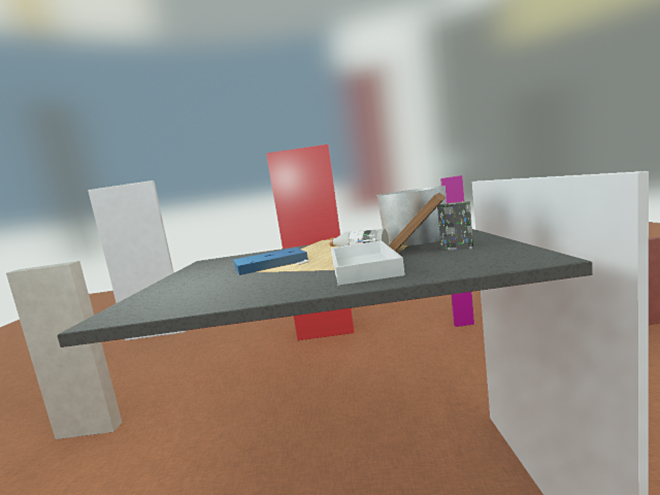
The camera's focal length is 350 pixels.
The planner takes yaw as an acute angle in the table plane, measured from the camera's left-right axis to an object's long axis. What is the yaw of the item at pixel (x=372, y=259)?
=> 88 degrees.
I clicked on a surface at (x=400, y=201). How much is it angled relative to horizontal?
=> 88 degrees.
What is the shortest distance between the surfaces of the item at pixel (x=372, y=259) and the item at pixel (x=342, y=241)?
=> 1.9 inches.
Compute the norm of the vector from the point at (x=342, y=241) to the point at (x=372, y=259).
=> 8.4 inches.
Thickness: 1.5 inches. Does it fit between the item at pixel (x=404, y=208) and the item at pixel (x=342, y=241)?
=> No.
